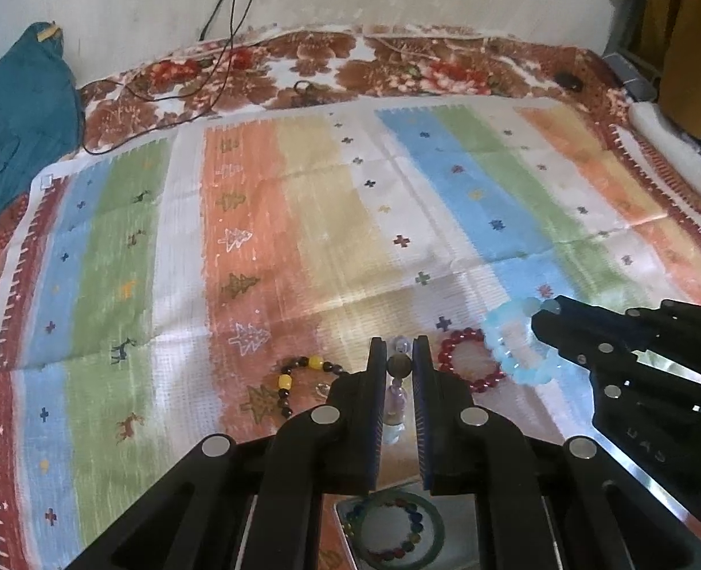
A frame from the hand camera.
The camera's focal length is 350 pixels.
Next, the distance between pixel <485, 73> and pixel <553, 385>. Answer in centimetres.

77.8 centimetres.

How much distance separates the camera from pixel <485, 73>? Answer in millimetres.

726 millimetres.

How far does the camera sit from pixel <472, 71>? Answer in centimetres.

72.4 centimetres.

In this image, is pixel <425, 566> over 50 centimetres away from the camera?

No.

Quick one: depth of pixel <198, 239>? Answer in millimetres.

407 millimetres.

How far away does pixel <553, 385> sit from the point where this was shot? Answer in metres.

0.305 metres.

